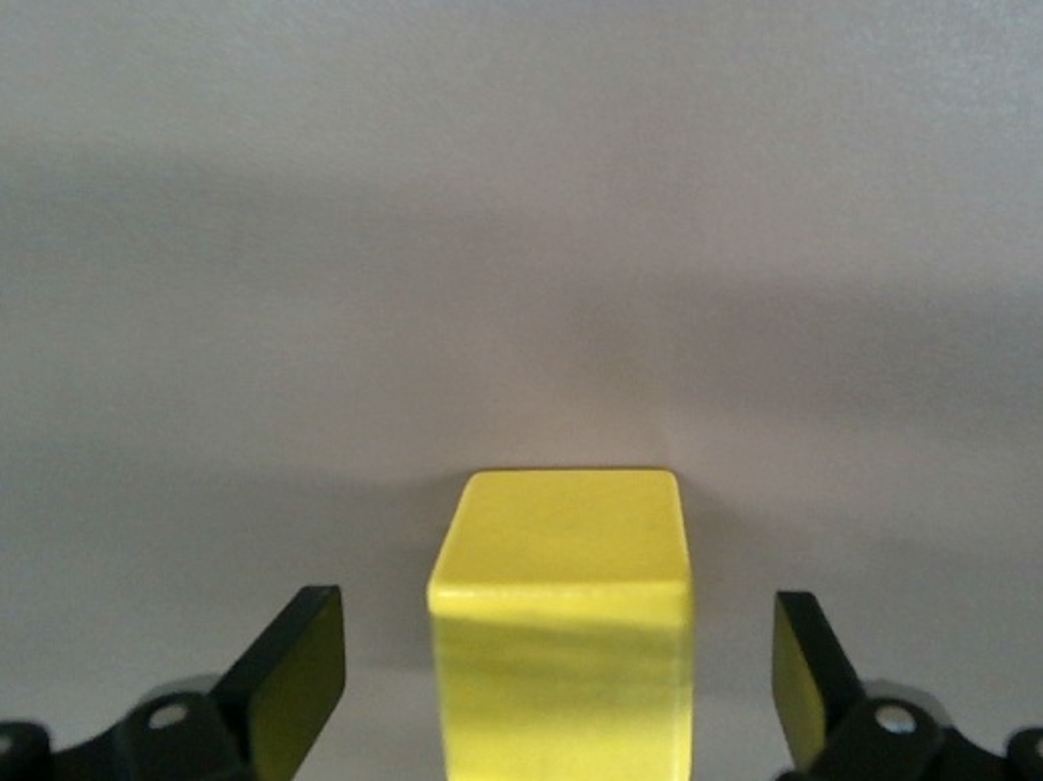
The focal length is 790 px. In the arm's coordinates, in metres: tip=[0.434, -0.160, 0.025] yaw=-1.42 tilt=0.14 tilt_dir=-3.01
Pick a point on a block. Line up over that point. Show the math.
Block: at (565, 631)
Going straight down, the gripper lands at: (566, 615)
Error right in the image ≈ 0.001 m
Error up in the image ≈ 0.004 m
Image right, in the arm's axes = (cos(yaw), sin(yaw)) = (cos(-1.42), sin(-1.42)) = (0.150, -0.989)
Image up, in the arm's axes = (-sin(yaw), cos(yaw)) = (0.989, 0.150)
Move = error right × image right + error up × image up = 0.001 × (0.150, -0.989) + 0.004 × (0.989, 0.150) = (0.004, 0.000) m
New position = tip + move = (0.434, -0.160) + (0.004, 0.000) = (0.438, -0.160) m
Length of the move = √(0.004² + 0.000²) = 0.004 m
Lined up before the move (within 0.02 m)? 0.004 < 0.02, so yes
